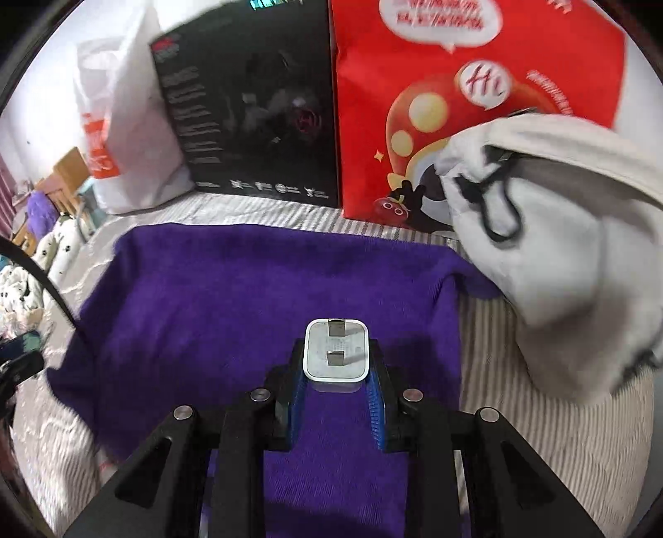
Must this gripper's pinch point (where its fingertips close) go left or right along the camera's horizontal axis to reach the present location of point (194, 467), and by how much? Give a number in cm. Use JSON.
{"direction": "left", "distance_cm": 4.0}

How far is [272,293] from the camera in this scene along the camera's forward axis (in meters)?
0.200

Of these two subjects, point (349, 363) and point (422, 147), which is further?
point (422, 147)

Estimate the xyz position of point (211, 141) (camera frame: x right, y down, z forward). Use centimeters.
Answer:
(-14.0, -15.7, 22.8)

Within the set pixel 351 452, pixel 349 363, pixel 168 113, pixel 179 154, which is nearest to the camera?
pixel 349 363

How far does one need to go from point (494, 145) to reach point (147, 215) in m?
0.412

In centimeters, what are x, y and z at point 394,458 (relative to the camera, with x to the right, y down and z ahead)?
(3.5, 10.9, 12.6)

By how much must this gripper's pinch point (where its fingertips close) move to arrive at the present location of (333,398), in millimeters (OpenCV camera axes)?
(-3, 39, 23)

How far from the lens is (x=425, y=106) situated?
133 millimetres

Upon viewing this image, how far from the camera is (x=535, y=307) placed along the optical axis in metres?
0.105

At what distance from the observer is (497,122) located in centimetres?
9.0

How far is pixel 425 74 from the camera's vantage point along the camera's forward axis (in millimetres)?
114

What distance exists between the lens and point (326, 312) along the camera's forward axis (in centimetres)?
18.8

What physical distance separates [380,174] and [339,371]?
6.33 inches

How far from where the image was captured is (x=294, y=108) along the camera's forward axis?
18.0 centimetres

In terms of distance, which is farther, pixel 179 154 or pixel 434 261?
pixel 179 154

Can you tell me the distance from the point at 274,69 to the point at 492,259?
21.4cm

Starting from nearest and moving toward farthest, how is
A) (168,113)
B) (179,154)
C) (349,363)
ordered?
1. (349,363)
2. (168,113)
3. (179,154)

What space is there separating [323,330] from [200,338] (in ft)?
0.426

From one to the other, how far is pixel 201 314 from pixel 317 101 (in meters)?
0.201

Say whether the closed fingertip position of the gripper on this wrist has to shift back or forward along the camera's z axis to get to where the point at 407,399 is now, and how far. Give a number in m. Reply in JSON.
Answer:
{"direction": "back", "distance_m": 0.055}

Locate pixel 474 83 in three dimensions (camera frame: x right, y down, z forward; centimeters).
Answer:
(8.6, -12.4, 10.5)

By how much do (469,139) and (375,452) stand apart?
18.9 cm

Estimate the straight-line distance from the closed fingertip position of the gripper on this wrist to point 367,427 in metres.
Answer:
0.058

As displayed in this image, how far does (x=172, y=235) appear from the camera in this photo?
0.212 metres

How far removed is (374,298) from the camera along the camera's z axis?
0.190 metres

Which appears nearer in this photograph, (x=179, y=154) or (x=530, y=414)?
(x=530, y=414)
